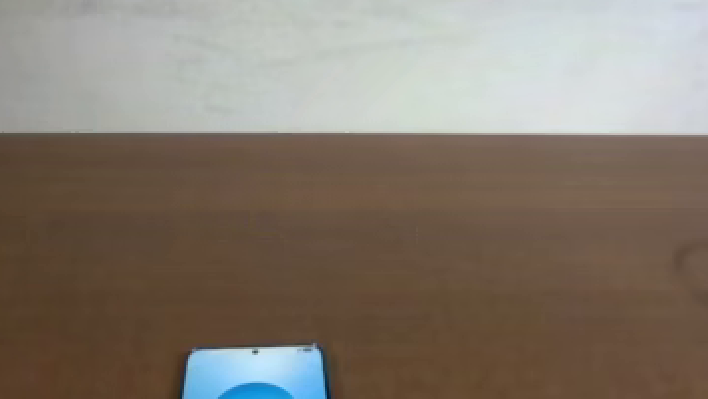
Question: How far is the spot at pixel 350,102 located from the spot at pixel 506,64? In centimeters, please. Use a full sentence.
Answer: The distance separating the spot at pixel 350,102 and the spot at pixel 506,64 is roughly 14.7 centimetres.

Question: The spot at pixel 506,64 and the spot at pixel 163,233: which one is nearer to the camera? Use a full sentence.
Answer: In the depth comparison of the spot at pixel 506,64 and the spot at pixel 163,233, the closer one is the spot at pixel 163,233.

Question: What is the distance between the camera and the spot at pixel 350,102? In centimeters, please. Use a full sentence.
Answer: Relative to the camera, the spot at pixel 350,102 sits at a depth of 61.5 centimetres.

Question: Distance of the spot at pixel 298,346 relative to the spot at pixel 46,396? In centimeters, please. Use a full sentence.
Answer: The real-world distance between the spot at pixel 46,396 and the spot at pixel 298,346 is approximately 13.3 centimetres.

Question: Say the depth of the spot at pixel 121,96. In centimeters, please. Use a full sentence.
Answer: The distance between the lens and the spot at pixel 121,96 is 58.7 centimetres.

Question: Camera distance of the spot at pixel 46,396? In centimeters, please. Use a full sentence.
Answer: Relative to the camera, the spot at pixel 46,396 sits at a depth of 31.4 centimetres.

